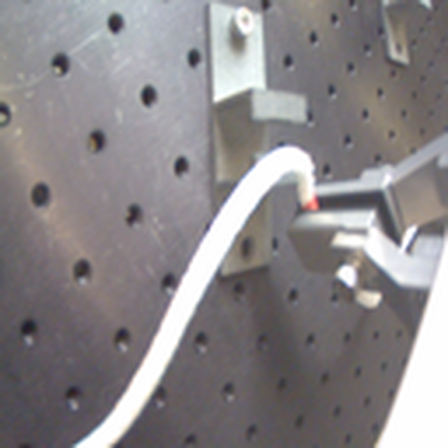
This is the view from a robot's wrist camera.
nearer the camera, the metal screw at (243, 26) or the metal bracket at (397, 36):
the metal screw
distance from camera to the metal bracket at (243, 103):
13 cm
